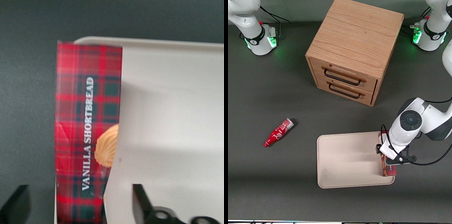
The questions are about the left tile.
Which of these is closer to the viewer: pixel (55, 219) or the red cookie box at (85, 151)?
Pretty sure it's the red cookie box at (85, 151).

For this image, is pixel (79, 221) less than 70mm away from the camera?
no

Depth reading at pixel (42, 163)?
Somewhere near 224mm.

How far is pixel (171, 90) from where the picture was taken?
That's 244mm.

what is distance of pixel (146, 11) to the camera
244mm.

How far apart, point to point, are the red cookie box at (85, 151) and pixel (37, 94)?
Around 130mm, point to point.

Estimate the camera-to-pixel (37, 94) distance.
Roughly 225mm from the viewpoint.

